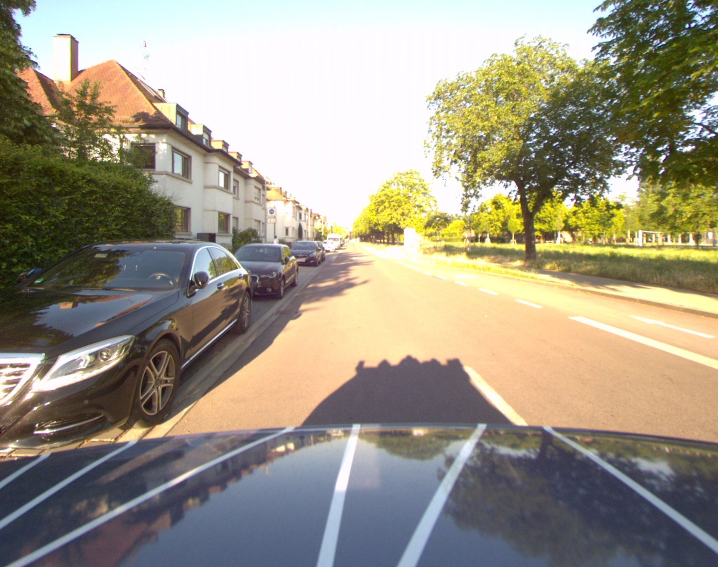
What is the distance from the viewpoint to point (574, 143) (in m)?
14.5

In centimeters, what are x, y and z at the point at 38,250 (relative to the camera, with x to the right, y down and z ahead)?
(-607, -64, 698)

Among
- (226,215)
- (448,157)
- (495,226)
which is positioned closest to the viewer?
(448,157)

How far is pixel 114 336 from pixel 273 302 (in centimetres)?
699

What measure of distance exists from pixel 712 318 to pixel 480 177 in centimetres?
1291

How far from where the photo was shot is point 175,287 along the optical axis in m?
4.87

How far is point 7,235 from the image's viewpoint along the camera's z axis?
6230mm

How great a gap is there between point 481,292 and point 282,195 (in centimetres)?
4349

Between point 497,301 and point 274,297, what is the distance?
556 cm

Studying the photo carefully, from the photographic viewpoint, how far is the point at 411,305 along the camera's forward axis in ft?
30.3

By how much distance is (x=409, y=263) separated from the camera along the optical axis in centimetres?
2311

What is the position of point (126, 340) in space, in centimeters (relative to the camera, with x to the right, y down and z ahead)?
(-184, 44, 301)

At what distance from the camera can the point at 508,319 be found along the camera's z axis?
737 cm

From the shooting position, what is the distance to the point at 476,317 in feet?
25.2

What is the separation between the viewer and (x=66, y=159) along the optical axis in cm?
1302

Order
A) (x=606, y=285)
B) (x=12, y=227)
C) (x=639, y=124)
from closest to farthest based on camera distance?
(x=12, y=227)
(x=639, y=124)
(x=606, y=285)

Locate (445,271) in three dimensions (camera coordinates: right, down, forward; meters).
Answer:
(4.14, -0.63, 17.77)

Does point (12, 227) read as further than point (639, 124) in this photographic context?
No

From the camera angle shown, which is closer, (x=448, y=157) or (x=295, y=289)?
(x=295, y=289)

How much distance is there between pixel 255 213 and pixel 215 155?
10267mm

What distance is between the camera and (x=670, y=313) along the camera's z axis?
7.28m

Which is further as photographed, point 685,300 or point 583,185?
point 583,185

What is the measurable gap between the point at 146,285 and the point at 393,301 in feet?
19.3
